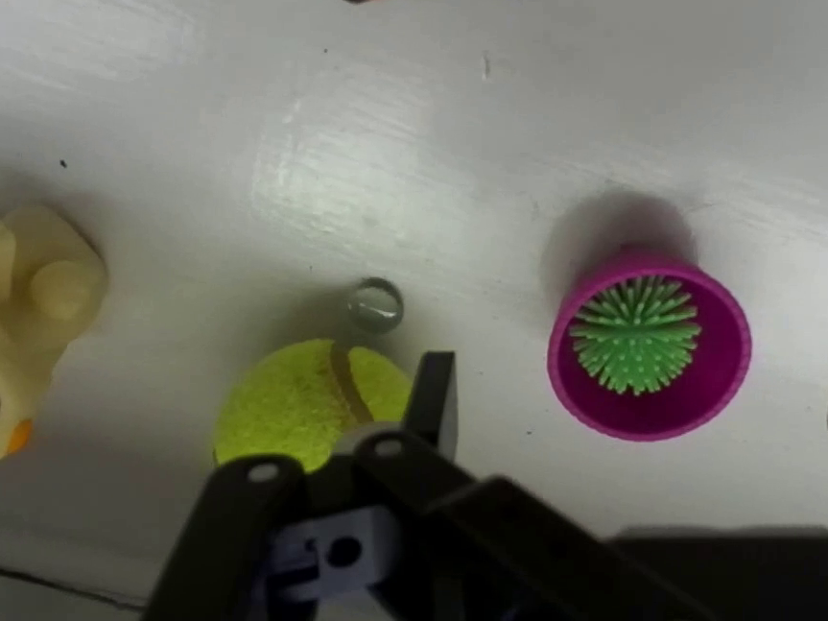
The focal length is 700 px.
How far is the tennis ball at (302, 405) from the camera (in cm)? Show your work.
Actual size ≈ 5.5 cm
Edge pixels: (215, 457), (385, 358)
Size in pixels = √((385 - 215)² + (457 - 358)²) = 197 px
Depth = focal length × actual size / size in pixels = 700 × 5.5 / 197 = 19.5 cm
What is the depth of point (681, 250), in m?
0.225
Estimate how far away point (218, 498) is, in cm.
10.0
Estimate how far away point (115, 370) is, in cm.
24.9
